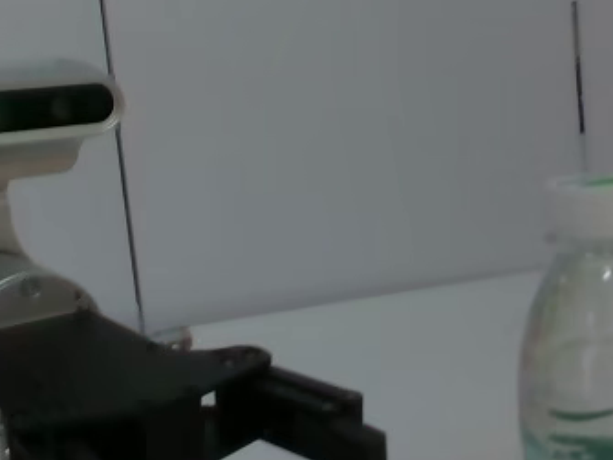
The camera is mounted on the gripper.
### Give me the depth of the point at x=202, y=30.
858 millimeters

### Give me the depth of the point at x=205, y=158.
879 millimeters

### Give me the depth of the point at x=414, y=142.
932 millimeters

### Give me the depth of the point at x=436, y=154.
940 millimeters

